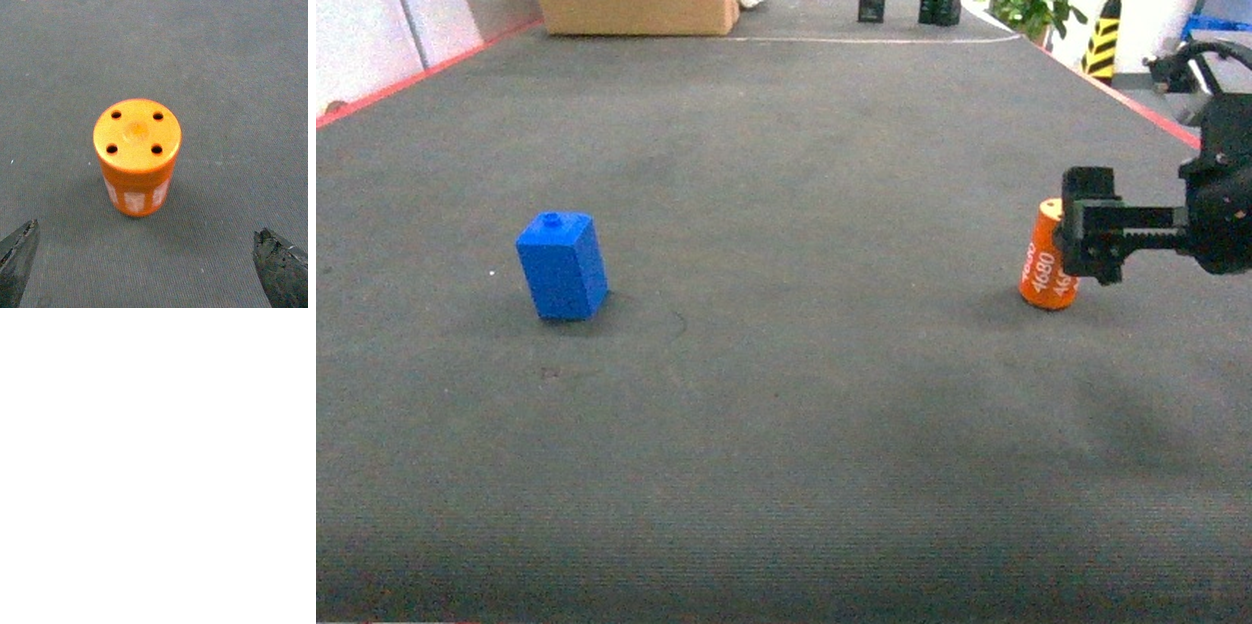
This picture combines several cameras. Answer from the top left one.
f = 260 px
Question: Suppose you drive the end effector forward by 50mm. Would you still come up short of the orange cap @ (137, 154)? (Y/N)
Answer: N.

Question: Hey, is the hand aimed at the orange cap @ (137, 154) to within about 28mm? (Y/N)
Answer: Y.

